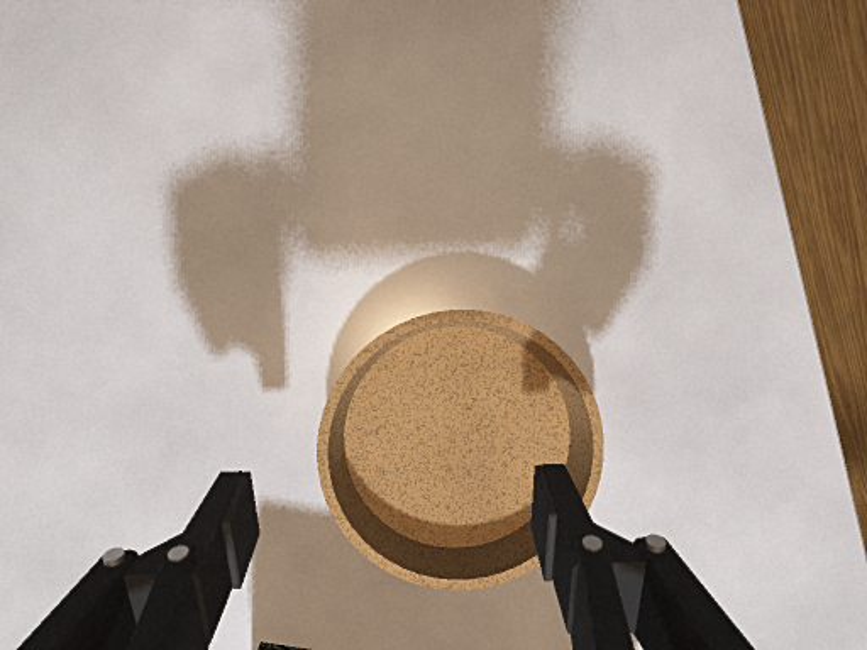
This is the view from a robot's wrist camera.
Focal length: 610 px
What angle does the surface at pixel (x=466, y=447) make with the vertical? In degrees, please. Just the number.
90
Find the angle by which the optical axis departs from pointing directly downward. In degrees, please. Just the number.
6
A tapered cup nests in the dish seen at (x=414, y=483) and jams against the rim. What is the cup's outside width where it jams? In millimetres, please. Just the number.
91
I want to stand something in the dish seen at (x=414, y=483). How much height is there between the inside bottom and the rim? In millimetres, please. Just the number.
16
